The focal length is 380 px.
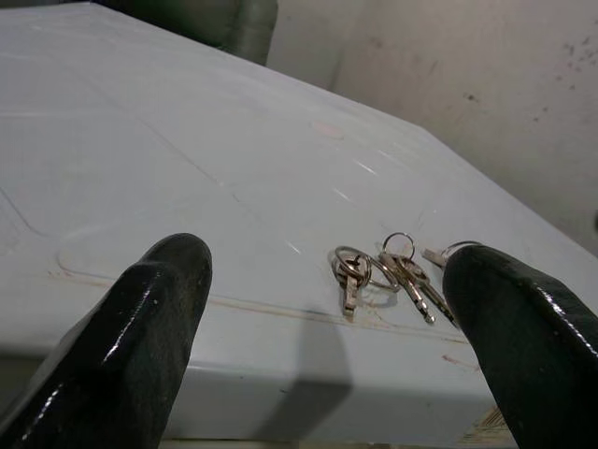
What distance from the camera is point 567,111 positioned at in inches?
30.94

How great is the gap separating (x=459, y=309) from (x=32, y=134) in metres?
0.24

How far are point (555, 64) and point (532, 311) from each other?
0.95 m

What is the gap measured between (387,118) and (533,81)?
1.078ft

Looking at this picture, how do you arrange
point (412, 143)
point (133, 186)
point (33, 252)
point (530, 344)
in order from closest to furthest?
point (530, 344) < point (33, 252) < point (133, 186) < point (412, 143)

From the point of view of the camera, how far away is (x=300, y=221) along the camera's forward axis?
0.805 feet

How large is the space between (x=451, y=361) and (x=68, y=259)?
0.17 meters

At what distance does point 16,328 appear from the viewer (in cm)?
11.1

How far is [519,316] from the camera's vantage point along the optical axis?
7.3cm

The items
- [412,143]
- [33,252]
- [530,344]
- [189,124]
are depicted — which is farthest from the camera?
[412,143]

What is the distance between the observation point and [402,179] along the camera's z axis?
1.465ft

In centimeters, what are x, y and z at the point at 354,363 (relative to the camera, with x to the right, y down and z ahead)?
(2.1, 5.8, 15.6)

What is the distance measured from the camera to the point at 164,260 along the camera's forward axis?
8.1 centimetres

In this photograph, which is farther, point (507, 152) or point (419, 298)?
point (507, 152)

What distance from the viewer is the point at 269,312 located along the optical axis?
16.1cm

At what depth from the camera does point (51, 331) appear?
0.12 m

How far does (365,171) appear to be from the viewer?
0.41 m

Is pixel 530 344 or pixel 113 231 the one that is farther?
pixel 113 231

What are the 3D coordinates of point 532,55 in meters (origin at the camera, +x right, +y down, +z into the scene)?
(0.506, -0.373, 0.836)

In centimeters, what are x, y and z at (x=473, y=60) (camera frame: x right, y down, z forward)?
(42.7, -41.2, 95.1)

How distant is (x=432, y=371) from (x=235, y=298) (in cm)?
9.5

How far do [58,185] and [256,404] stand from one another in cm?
13.8

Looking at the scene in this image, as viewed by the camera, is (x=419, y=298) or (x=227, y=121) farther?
(x=227, y=121)
